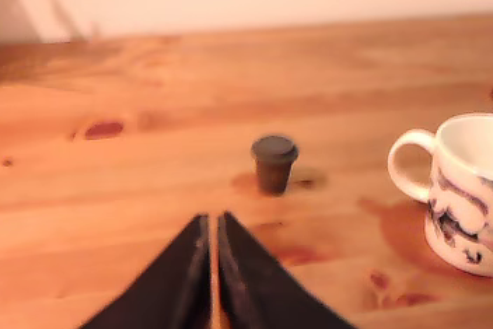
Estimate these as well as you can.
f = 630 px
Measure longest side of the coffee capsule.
Estimated 46mm.
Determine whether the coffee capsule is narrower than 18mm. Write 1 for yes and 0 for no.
0
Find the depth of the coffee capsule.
Maybe 476mm.
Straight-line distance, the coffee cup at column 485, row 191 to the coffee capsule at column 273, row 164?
That's roughly 145mm.
